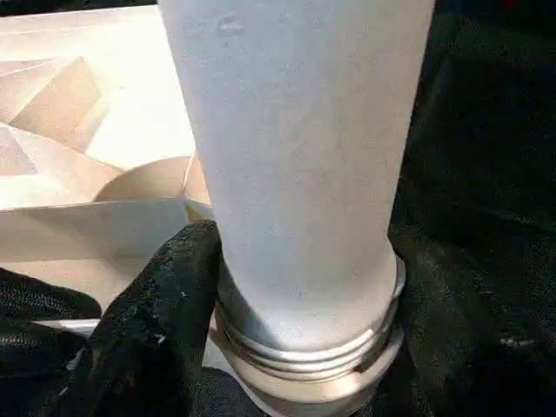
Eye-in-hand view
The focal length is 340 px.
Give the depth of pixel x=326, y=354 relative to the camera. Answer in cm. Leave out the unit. 7.7
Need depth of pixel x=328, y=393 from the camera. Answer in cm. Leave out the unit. 8.1
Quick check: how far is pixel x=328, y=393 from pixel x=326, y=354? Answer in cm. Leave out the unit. 1.2
